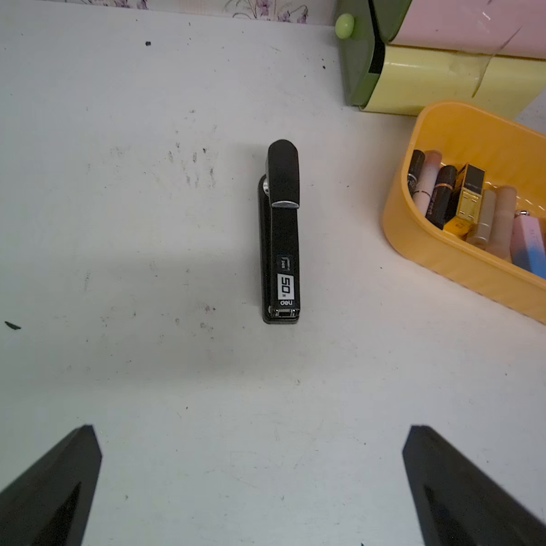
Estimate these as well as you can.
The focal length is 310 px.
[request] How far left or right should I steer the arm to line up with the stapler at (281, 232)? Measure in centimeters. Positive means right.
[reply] 1.7
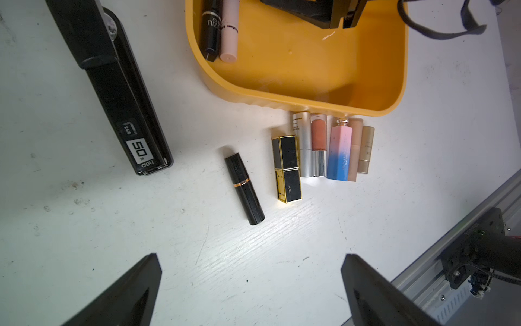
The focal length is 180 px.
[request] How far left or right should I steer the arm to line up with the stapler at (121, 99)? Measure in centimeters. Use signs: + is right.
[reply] -10.5
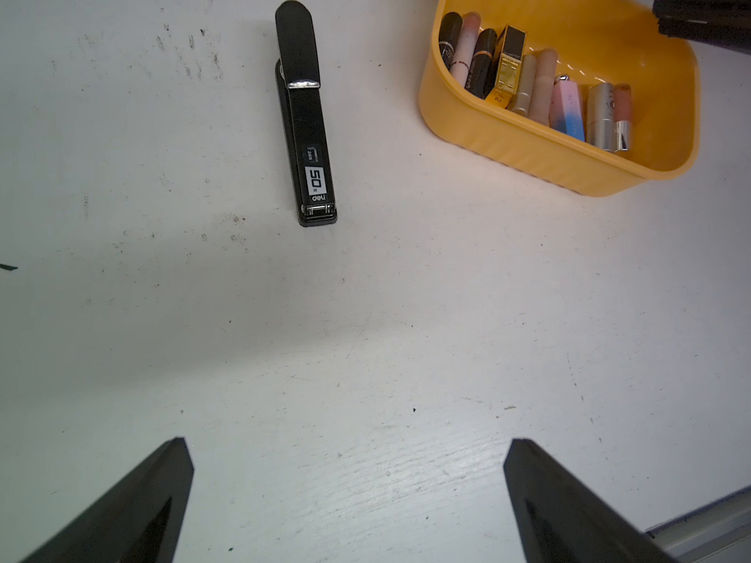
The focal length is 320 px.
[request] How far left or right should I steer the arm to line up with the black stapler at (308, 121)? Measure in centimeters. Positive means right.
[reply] -3.7
